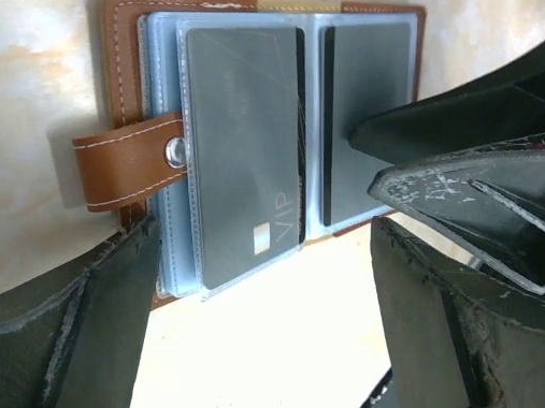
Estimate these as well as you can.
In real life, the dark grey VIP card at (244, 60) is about 86 mm long.
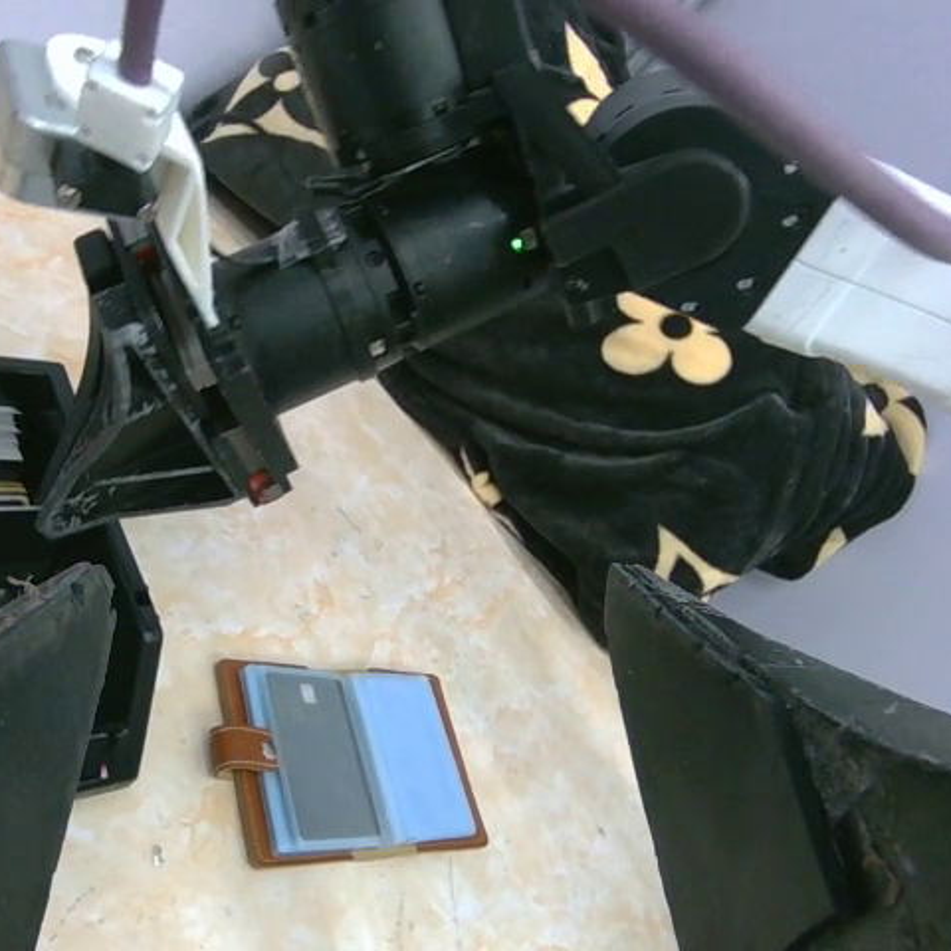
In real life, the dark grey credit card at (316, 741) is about 85 mm long.
